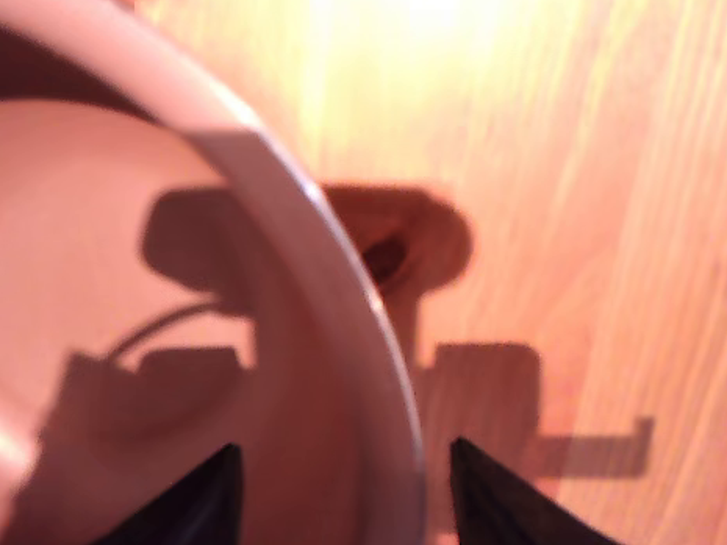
Prompt: How far back from the lens is the surface at (166, 49)? Roughly is fine.
Response: ~9 cm

Prompt: Give the depth of the surface at (449, 289) relative to the camera. Roughly is fine.
Response: ~22 cm

Prompt: Where along the depth axis is the surface at (14, 222), counting from the camera? Roughly is fine.
Response: ~20 cm

Prompt: Could you work out the distance between the surface at (185, 439) and the surface at (699, 86)? Roughly is fine.
Response: ~18 cm

Prompt: Checking: how far is the surface at (119, 72) from my camera right now? Roughly is fine.
Response: ~10 cm

Prompt: In this picture, how far from the camera is the surface at (699, 86)? Roughly is fine.
Response: ~20 cm

